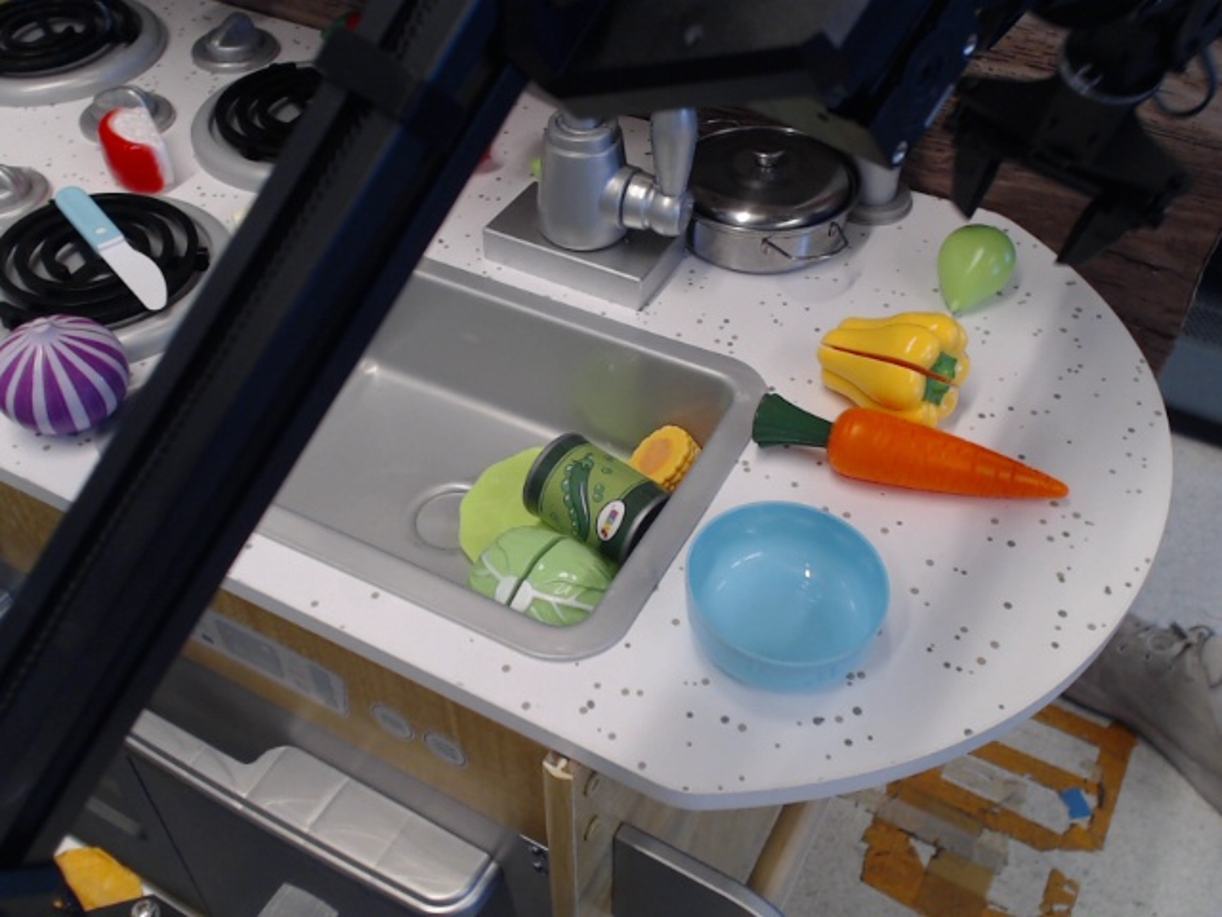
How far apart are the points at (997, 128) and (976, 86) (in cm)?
2.4
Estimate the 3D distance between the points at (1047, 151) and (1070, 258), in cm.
6.7
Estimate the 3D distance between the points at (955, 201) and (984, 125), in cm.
4.7
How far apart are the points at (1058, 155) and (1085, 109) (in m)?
0.027
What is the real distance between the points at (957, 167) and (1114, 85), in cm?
8.9
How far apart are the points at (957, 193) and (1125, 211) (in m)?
0.075
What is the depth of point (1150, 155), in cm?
48.0
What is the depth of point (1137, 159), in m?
0.479
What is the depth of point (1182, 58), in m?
0.418
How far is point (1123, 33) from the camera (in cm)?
41.8
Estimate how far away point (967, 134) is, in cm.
50.2
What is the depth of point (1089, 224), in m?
0.505
